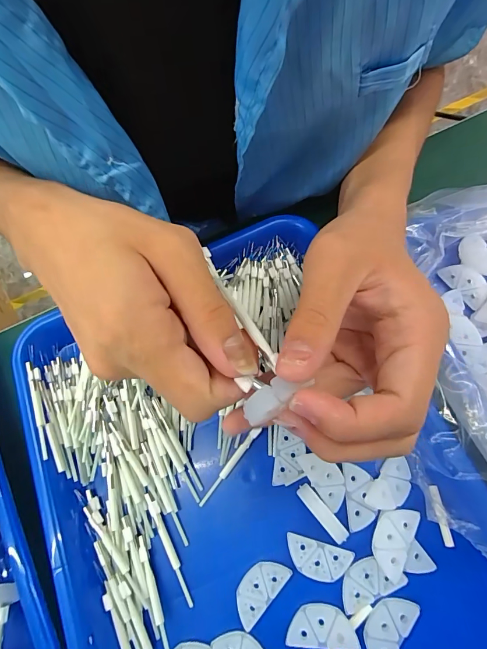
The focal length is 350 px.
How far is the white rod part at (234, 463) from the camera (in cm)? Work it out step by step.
Opposite edges: (258, 428), (199, 506)
True span ≈ 6.6 cm
Span in the image = √((258 − 199)² + (506 − 428)²) = 98 px
Depth = focal length × true span ÷ span in the image = 350 × 6.6 ÷ 98 = 23.6 cm
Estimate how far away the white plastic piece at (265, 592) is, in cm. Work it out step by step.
Opposite edges: (289, 568), (244, 629)
True span ≈ 4.5 cm
Span in the image = √((289 − 244)² + (629 − 568)²) = 76 px
Depth = focal length × true span ÷ span in the image = 350 × 4.5 ÷ 76 = 20.7 cm
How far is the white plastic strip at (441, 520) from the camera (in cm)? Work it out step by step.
Opposite edges: (431, 485), (451, 548)
True span ≈ 4.1 cm
Span in the image = √((451 − 431)² + (548 − 485)²) = 66 px
Depth = focal length × true span ÷ span in the image = 350 × 4.1 ÷ 66 = 21.7 cm
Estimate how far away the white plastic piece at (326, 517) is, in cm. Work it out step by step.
Opposite edges: (299, 486), (345, 541)
True span ≈ 4.5 cm
Span in the image = √((345 − 299)² + (541 − 486)²) = 72 px
Depth = focal length × true span ÷ span in the image = 350 × 4.5 ÷ 72 = 21.9 cm
